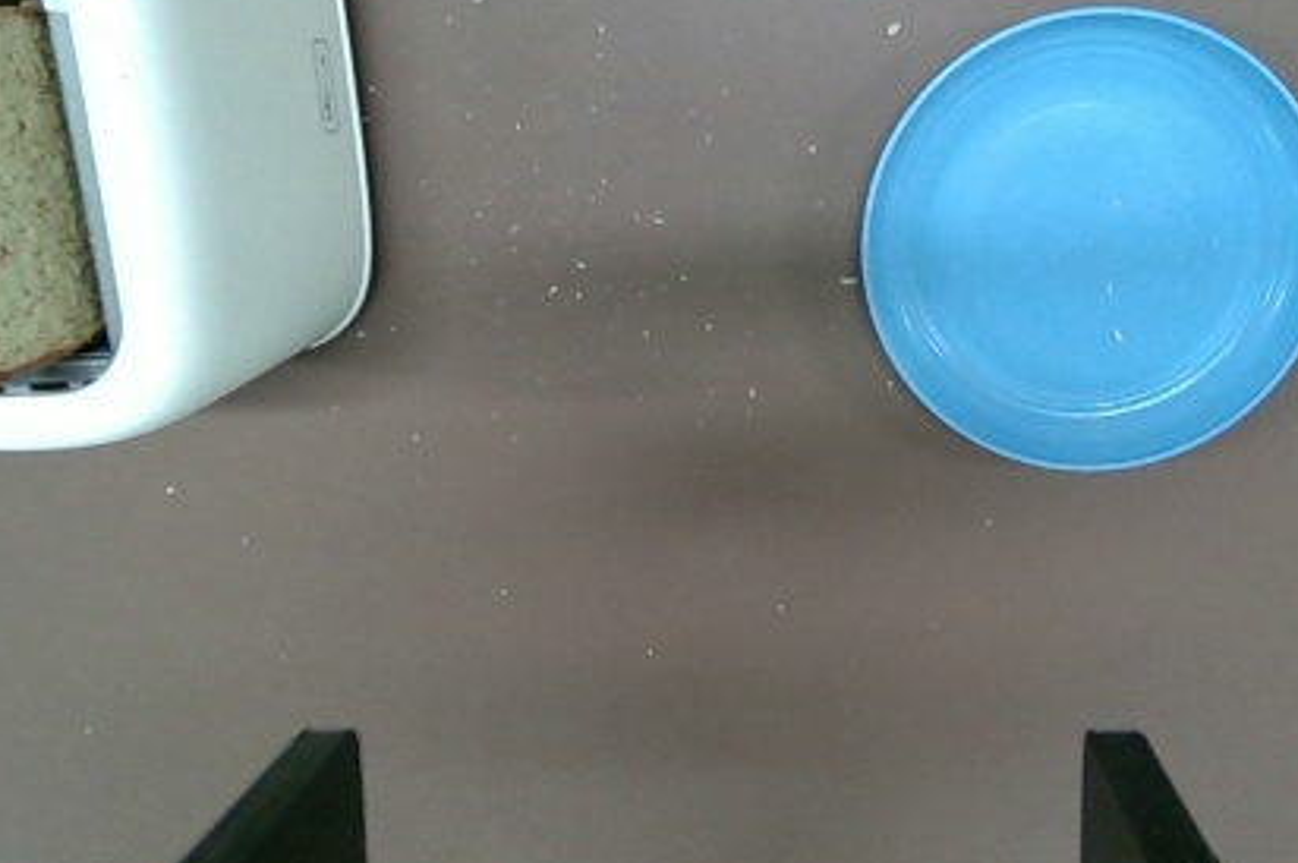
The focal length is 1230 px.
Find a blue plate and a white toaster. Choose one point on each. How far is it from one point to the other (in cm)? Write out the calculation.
Blue plate: pixel (1101, 237), depth ≈ 52.9 cm
White toaster: pixel (212, 108), depth ≈ 40.3 cm
Difference in the image plane ≈ 32.7 cm
Depth difference = 52.9 - 40.3 = 12.6 cm
Distance = √(difference in the image plane² + depth difference²) = √(32.7² + 12.6²) = 35.0 cm
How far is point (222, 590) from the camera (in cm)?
59.0
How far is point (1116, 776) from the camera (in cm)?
13.8
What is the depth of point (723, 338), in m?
0.552
